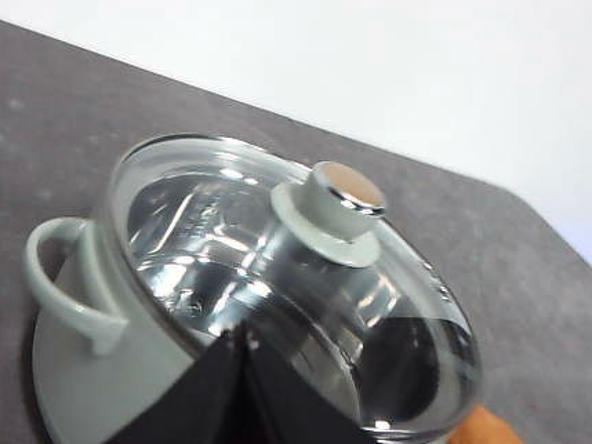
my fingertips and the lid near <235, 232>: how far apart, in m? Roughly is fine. 0.31
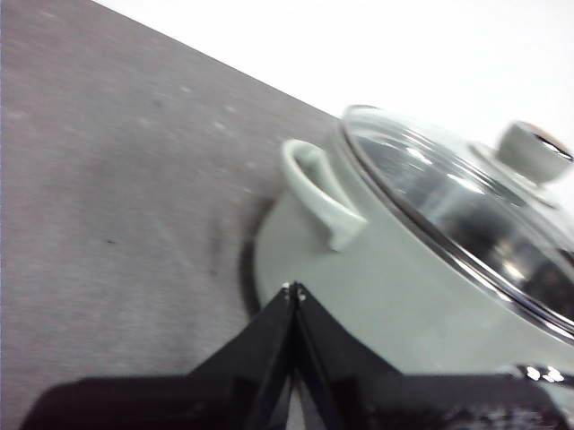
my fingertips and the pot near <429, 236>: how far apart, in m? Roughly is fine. 0.09
